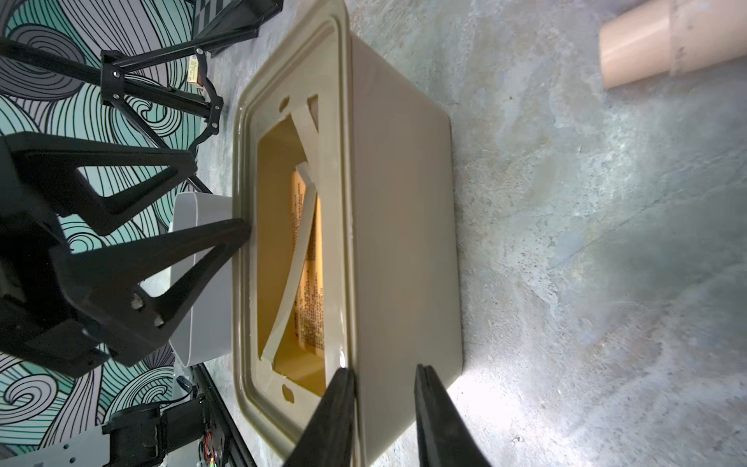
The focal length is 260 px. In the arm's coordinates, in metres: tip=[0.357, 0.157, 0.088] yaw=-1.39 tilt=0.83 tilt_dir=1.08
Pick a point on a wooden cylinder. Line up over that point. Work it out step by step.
Wooden cylinder: pixel (667, 44)
Spot straight below the gripper: (473, 322)
Gap right in the picture ~ 0.079 m
Gap up in the picture ~ 0.114 m
Picture right, in the arm's axes = (cos(yaw), sin(yaw)) = (cos(-1.39), sin(-1.39)) = (0.180, -0.984)
Picture up, in the arm's axes = (-sin(yaw), cos(yaw)) = (0.984, 0.180)
Move = gap right * picture right + gap up * picture up = 0.079 * (0.180, -0.984) + 0.114 * (0.984, 0.180) = (0.126, -0.057) m
Goal = tip + move = (0.357, 0.157) + (0.126, -0.057) = (0.483, 0.100) m
Distance to move = sqrt(0.126**2 + (-0.057)**2) = 0.138 m
Lined up before the move (within 0.02 m)? 0.138 >= 0.02, so no
